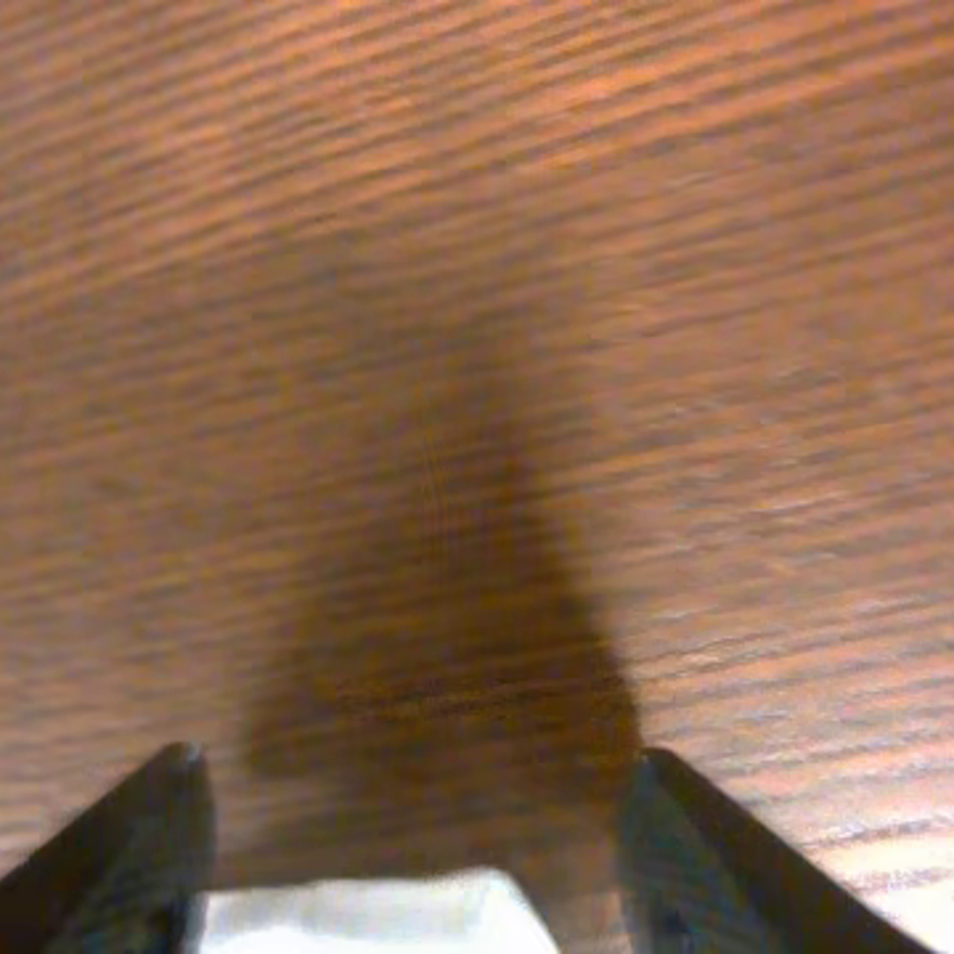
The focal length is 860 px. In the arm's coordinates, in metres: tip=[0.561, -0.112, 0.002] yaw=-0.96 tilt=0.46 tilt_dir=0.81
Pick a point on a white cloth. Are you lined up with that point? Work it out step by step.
White cloth: at (459, 912)
Going straight down, the gripper lands at: (418, 768)
Error right in the image ≈ 0.006 m
Error up in the image ≈ -0.016 m
Image right, in the arm's axes = (cos(yaw), sin(yaw)) = (cos(-0.96), sin(-0.96)) = (0.574, -0.819)
Image up, in the arm's axes = (-sin(yaw), cos(yaw)) = (0.819, 0.574)
Move = error right × image right + error up × image up = 0.006 × (0.574, -0.819) + (-0.016) × (0.819, 0.574) = (-0.010, -0.014) m
Goal = tip + move = (0.561, -0.112) + (-0.010, -0.014) = (0.551, -0.126) m
Distance to move = √((-0.010)² + (-0.014)²) = 0.017 m
Lined up (within 0.02 m)? 0.017 < 0.02, so yes
